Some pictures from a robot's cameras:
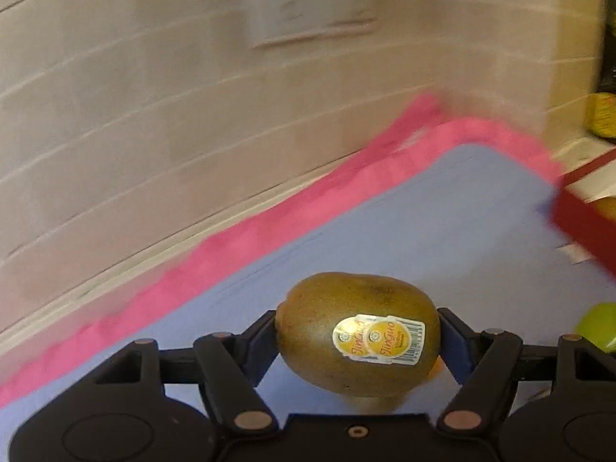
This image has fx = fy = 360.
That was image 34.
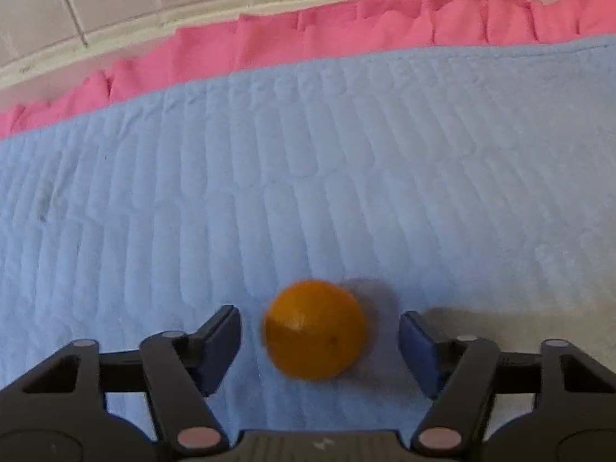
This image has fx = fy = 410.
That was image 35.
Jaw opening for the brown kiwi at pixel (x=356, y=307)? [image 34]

About 5.8 cm across.

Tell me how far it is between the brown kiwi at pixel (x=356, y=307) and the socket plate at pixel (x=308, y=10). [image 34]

Best guess: 36.7 cm.

